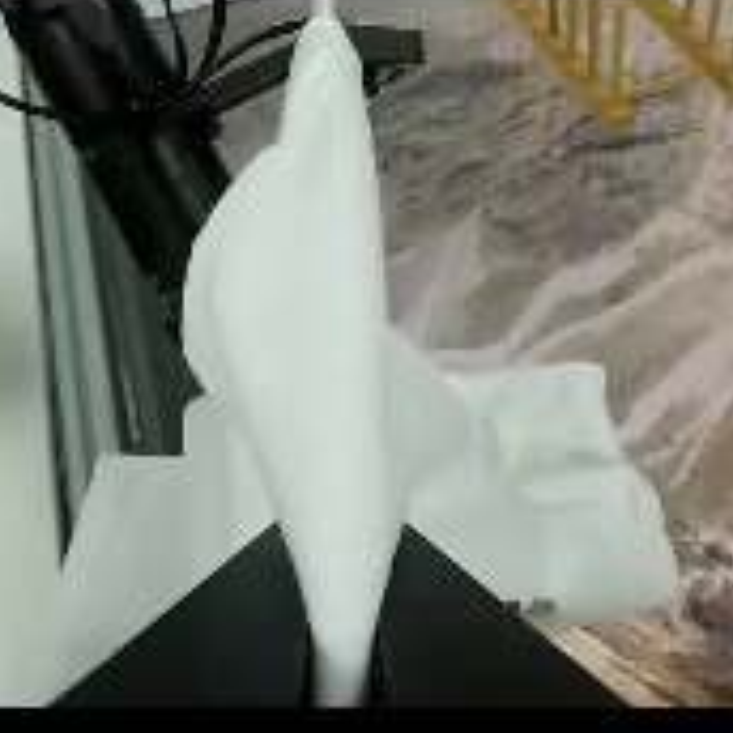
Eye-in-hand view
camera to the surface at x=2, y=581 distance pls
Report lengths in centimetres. 55.4 cm
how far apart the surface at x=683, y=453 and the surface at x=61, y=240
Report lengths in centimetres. 49.4 cm
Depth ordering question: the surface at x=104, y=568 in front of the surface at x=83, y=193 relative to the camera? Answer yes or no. Yes
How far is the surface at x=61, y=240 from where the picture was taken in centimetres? 76.3 cm
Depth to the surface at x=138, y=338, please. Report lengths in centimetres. 67.3 cm
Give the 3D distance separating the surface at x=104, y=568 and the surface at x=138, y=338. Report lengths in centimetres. 18.6 cm
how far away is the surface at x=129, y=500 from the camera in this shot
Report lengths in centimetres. 57.3 cm
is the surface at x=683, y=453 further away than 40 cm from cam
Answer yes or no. Yes
